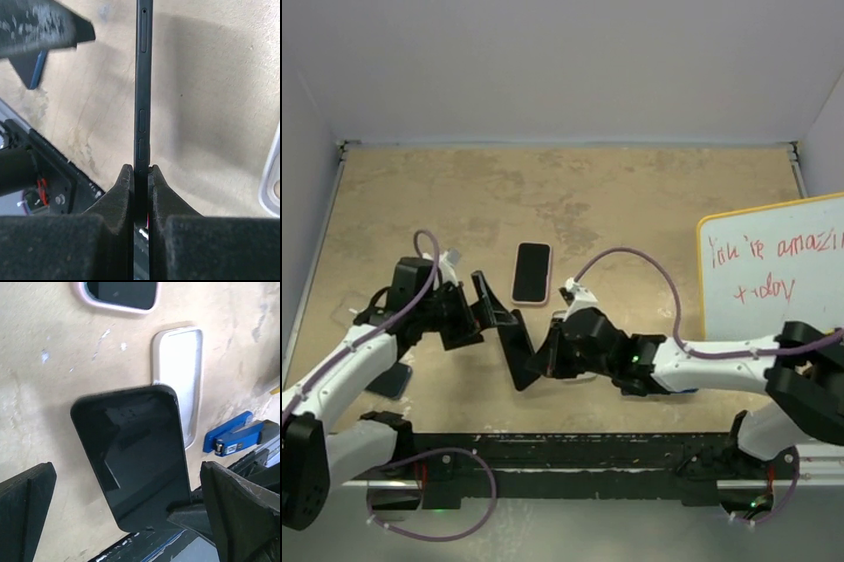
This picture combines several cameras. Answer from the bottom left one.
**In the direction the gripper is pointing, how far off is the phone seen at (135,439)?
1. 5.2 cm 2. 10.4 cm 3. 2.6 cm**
3.

